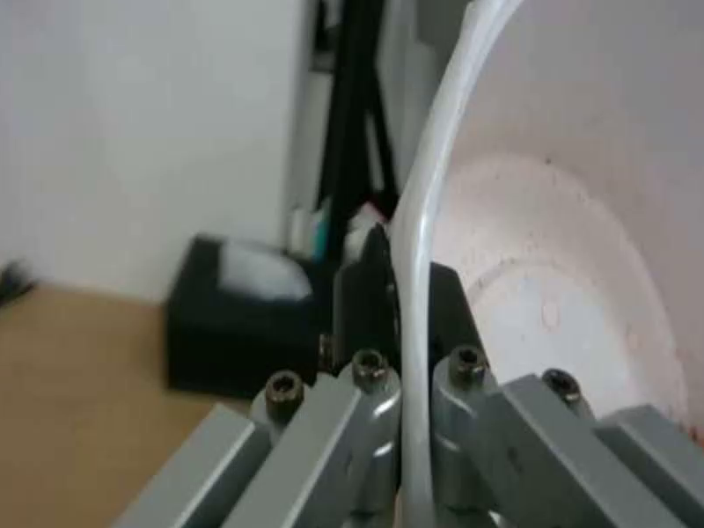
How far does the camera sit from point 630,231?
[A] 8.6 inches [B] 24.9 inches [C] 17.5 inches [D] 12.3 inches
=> [A]
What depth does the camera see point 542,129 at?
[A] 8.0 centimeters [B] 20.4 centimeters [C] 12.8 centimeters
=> [B]
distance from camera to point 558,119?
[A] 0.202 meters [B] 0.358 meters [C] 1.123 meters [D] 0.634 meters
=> [A]
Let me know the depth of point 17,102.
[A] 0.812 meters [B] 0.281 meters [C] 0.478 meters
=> [C]
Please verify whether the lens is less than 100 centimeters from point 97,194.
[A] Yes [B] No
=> [A]
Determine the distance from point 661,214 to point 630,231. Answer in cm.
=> 1.5 centimeters
